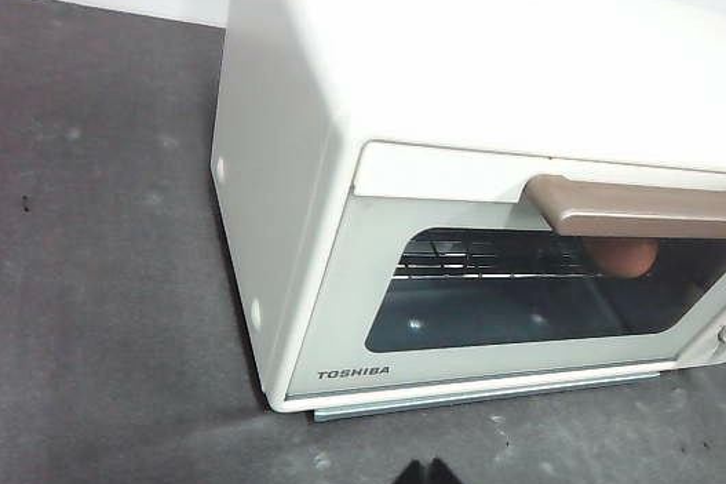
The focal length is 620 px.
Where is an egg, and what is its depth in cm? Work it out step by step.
Position in the image: (620, 257)
Edge pixels: (590, 257), (656, 257)
Apparent size = 656 - 590 = 66 px
Real size ≈ 3.3 cm
Distance from the camera = focal length * real size / apparent size = 620 * 3.3 / 66 = 31.0 cm
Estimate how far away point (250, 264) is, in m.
0.340
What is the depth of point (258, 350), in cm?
33.2
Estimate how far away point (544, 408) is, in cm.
43.4
